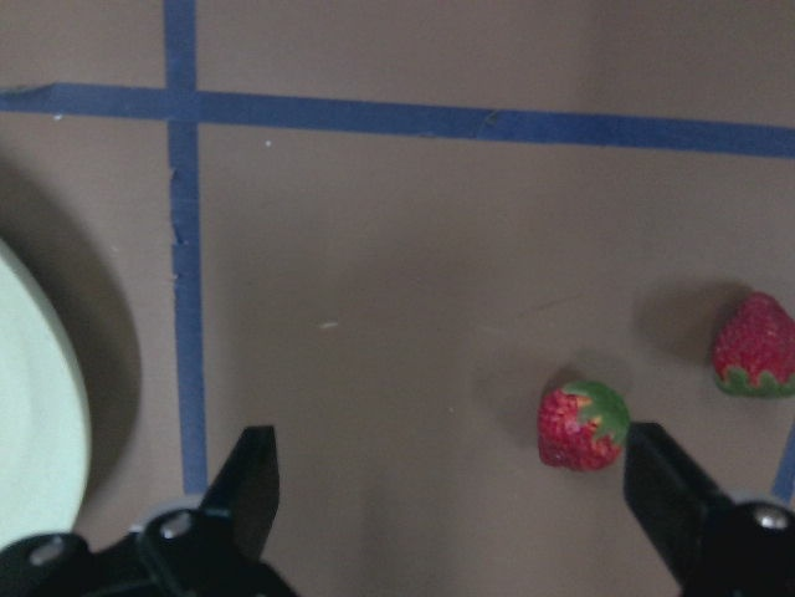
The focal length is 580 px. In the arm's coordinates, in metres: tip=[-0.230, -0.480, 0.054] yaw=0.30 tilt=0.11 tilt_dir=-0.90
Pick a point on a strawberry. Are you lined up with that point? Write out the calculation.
Strawberry: pixel (584, 417)
Going straight down, the gripper lands at: (435, 353)
Offset right in the picture: about 0.050 m
Offset up in the picture: about -0.017 m
Picture right, in the arm's axes = (cos(yaw), sin(yaw)) = (cos(0.30), sin(0.30)) = (0.955, 0.296)
Picture up, in the arm's axes = (-sin(yaw), cos(yaw)) = (-0.296, 0.955)
Move = offset right * picture right + offset up * picture up = 0.050 * (0.955, 0.296) + (-0.017) * (-0.296, 0.955) = (0.053, -0.001) m
Target = tip + move = (-0.230, -0.480) + (0.053, -0.001) = (-0.177, -0.481) m
Length of the move = sqrt(0.053^2 + (-0.001)^2) = 0.053 m
Lined up (within 0.02 m)? 0.053 >= 0.02, so no
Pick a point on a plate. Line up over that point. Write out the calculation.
Plate: pixel (45, 432)
Going straight down, the gripper lands at: (435, 353)
Offset right in the picture: about -0.142 m
Offset up in the picture: about -0.021 m
Picture right, in the arm's axes = (cos(yaw), sin(yaw)) = (cos(0.30), sin(0.30)) = (0.955, 0.296)
Picture up, in the arm's axes = (-sin(yaw), cos(yaw)) = (-0.296, 0.955)
Move = offset right * picture right + offset up * picture up = -0.142 * (0.955, 0.296) + (-0.021) * (-0.296, 0.955) = (-0.129, -0.062) m
Target = tip + move = (-0.230, -0.480) + (-0.129, -0.062) = (-0.359, -0.542) m
Length of the move = sqrt((-0.129)^2 + (-0.062)^2) = 0.143 m
Lined up before moving (within 0.02 m)? 0.143 >= 0.02, so no
